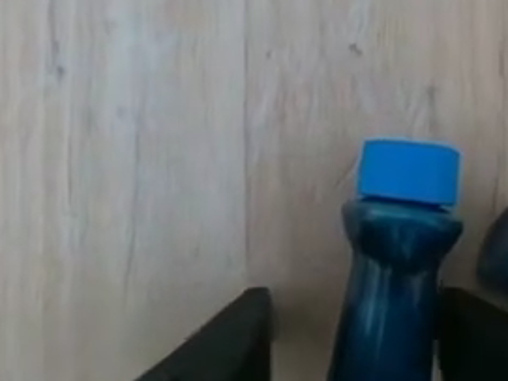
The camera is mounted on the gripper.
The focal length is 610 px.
The blue cap located at (x=409, y=173) sits 0.09 m from the camera.
